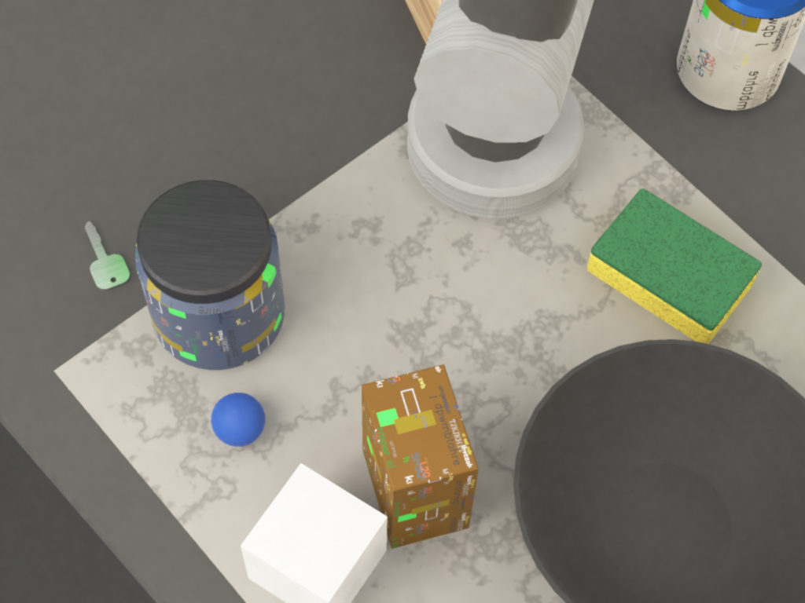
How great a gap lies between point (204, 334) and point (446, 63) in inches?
8.52

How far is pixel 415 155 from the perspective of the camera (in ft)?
3.295

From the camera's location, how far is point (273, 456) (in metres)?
0.931

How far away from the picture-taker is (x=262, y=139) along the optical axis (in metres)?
1.041

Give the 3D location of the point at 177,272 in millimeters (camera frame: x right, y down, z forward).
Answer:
(-130, -17, 874)

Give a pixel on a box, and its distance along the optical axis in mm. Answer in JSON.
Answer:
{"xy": [418, 455], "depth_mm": 827}

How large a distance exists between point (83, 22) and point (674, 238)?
0.448m

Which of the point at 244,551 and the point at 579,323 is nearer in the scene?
the point at 244,551

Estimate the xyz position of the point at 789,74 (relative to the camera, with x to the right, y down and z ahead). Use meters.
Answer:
(0.275, -0.161, 1.073)

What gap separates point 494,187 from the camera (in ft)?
3.226

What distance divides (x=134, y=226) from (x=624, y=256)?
0.324 metres

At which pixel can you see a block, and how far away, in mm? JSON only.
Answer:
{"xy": [314, 542], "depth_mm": 844}

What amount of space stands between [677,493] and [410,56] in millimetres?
367

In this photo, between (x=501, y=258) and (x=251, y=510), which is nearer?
(x=251, y=510)

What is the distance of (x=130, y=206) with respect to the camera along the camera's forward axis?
1.014 metres

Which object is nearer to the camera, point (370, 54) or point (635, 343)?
point (635, 343)

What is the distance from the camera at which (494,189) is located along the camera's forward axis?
3.226ft

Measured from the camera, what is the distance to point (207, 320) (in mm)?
891

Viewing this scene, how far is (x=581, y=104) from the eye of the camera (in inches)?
41.65
